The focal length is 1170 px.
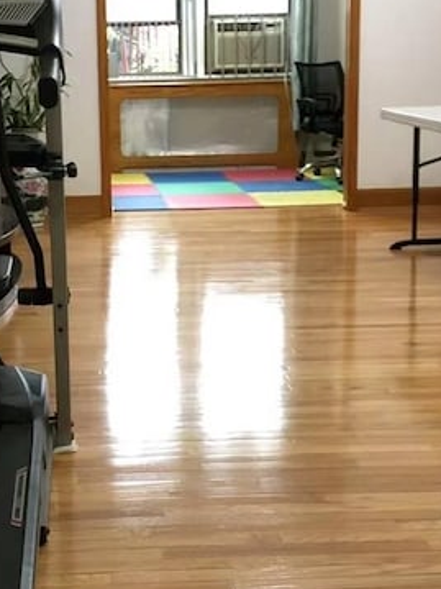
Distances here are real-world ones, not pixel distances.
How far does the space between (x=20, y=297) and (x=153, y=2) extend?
23.5 ft

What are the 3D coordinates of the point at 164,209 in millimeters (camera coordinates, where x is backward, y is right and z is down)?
(-8064, -385, -589)

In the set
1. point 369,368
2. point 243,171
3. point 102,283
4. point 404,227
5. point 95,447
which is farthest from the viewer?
point 243,171

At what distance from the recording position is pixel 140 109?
33.4 feet

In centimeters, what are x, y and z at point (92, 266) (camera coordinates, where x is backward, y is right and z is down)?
(-609, -67, -15)

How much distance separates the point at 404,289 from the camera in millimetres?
5585

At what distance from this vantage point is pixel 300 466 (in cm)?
338

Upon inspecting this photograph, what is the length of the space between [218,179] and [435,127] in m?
3.90

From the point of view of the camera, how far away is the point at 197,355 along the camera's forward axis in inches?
177

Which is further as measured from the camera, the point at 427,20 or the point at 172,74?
the point at 172,74

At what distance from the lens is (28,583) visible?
2181 millimetres

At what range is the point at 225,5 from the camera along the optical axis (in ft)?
33.3

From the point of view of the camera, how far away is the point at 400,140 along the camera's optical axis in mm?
7763

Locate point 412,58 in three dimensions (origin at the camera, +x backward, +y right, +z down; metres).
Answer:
(-7.73, 1.26, -1.56)

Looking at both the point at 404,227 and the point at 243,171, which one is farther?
the point at 243,171

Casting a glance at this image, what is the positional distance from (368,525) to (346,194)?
4.98 m

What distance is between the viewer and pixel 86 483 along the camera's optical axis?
10.6ft

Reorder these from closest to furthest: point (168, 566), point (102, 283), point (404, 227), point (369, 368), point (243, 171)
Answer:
point (168, 566) → point (369, 368) → point (102, 283) → point (404, 227) → point (243, 171)

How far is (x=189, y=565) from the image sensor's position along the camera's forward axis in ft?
9.03

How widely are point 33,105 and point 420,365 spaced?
378 centimetres

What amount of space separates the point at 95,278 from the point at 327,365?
180 cm

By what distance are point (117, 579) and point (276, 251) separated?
3964 millimetres

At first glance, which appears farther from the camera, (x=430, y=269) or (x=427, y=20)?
(x=427, y=20)
